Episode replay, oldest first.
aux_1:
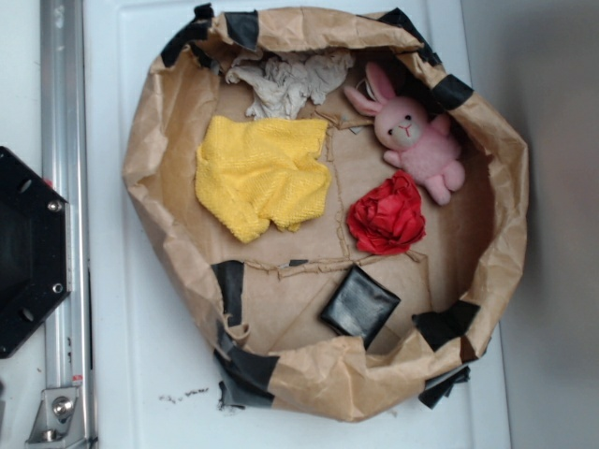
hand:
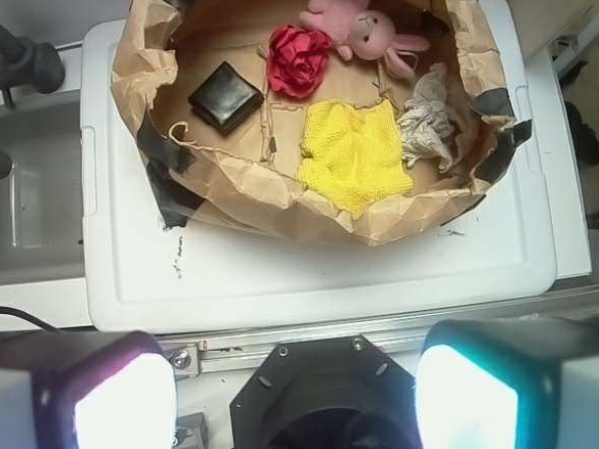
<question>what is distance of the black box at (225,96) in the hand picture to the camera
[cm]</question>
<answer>approximately 28.2 cm</answer>
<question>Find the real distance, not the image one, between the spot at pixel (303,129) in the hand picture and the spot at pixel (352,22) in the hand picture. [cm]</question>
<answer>approximately 9.8 cm</answer>
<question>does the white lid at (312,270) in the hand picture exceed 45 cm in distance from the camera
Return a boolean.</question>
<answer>false</answer>
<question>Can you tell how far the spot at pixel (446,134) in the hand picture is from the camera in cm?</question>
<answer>approximately 27.8 cm</answer>
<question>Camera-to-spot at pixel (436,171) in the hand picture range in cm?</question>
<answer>approximately 29.0 cm</answer>
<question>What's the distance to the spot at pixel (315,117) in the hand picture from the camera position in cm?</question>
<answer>approximately 28.4 cm</answer>
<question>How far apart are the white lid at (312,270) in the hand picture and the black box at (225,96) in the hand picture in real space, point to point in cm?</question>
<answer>approximately 16.5 cm</answer>
